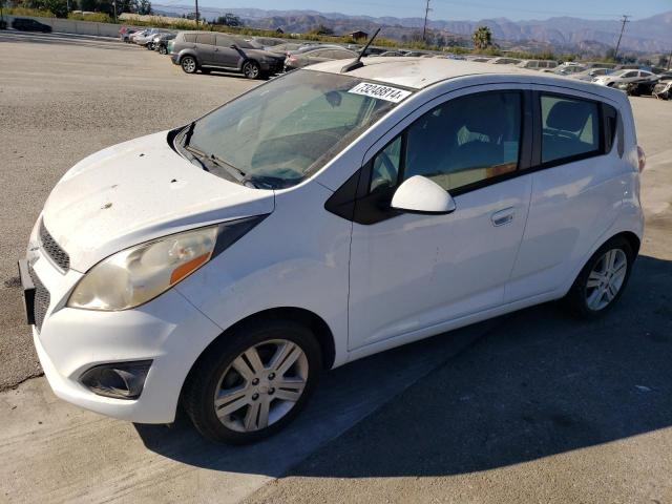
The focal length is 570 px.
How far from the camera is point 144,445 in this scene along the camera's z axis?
2.72 m

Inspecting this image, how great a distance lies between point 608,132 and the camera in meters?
3.84

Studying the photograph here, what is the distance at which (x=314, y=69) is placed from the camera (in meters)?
3.73

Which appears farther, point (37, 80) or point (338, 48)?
point (338, 48)

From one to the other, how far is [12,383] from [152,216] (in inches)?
54.7

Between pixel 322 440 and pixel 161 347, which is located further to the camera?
pixel 322 440

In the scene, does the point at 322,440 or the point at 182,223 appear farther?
the point at 322,440

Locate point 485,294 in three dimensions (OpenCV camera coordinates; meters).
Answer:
(0.89, 0.25, 3.40)

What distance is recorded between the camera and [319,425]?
9.66 ft

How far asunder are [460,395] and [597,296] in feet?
5.20

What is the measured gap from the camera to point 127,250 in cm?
233

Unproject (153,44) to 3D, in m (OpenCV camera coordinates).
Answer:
(-13.29, -15.12, 41.62)

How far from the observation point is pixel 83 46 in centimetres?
3691

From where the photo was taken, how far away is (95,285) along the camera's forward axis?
2.31 metres

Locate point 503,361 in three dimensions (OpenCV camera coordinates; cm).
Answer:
(107, 70, 364)

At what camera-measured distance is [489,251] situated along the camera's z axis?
10.6ft

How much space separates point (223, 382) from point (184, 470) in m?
0.44

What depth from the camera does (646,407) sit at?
3301 mm

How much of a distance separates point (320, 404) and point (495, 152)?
1.71 metres

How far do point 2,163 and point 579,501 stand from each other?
700 cm

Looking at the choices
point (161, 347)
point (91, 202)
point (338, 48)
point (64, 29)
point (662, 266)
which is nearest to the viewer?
point (161, 347)

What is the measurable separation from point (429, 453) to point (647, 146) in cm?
1325

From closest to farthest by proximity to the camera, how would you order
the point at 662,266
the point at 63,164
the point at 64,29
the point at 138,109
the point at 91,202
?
the point at 91,202 → the point at 662,266 → the point at 63,164 → the point at 138,109 → the point at 64,29
